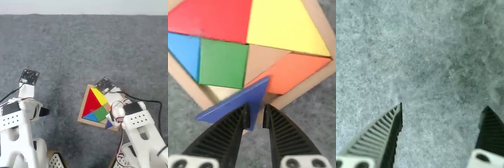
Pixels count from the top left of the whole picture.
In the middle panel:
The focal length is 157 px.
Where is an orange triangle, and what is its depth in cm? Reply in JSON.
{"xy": [294, 71], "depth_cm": 13.2}
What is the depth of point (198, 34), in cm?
11.9
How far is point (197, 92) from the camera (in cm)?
13.1
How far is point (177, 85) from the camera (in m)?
0.136
